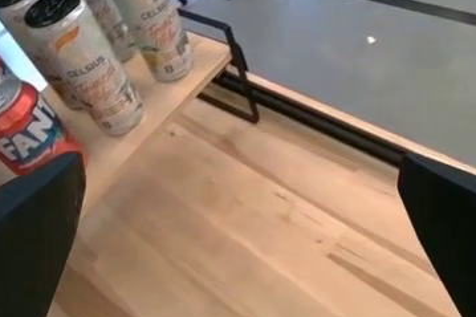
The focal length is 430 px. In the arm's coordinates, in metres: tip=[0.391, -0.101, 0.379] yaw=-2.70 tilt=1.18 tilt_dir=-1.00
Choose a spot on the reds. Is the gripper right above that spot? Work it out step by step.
Reds: at (8, 124)
Going straight down, the gripper lands: below the picture
Gap right in the picture ≈ -0.228 m
Gap up in the picture ≈ 0.178 m
Picture right, in the arm's axes = (cos(yaw), sin(yaw)) = (cos(-2.70), sin(-2.70)) = (-0.904, -0.427)
Picture up, in the arm's axes = (-sin(yaw), cos(yaw)) = (0.427, -0.904)
Move = gap right * picture right + gap up * picture up = -0.228 * (-0.904, -0.427) + 0.178 * (0.427, -0.904) = (0.282, -0.064) m
Target = tip + move = (0.391, -0.101) + (0.282, -0.064) = (0.673, -0.165) m
Length of the move = sqrt(0.282^2 + (-0.064)^2) = 0.289 m
Lined up (within 0.02 m)? 0.289 >= 0.02, so no
